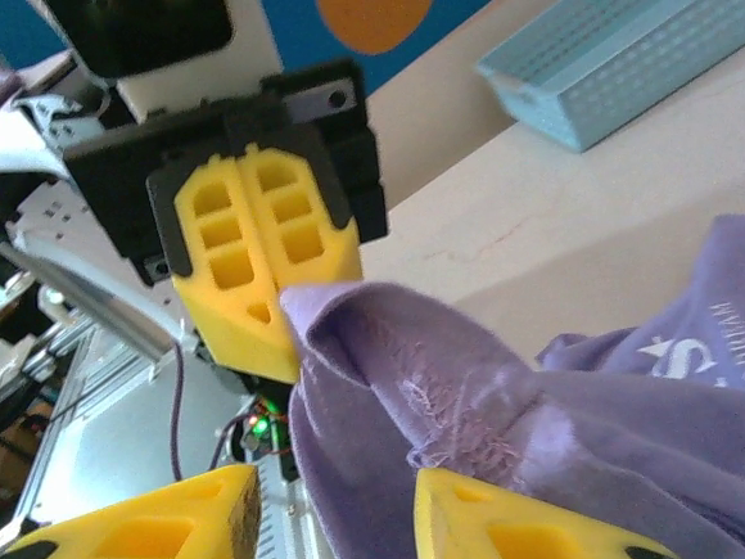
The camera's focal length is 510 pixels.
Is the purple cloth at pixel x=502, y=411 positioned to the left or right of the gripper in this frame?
right
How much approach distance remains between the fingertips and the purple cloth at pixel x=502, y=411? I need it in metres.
0.010
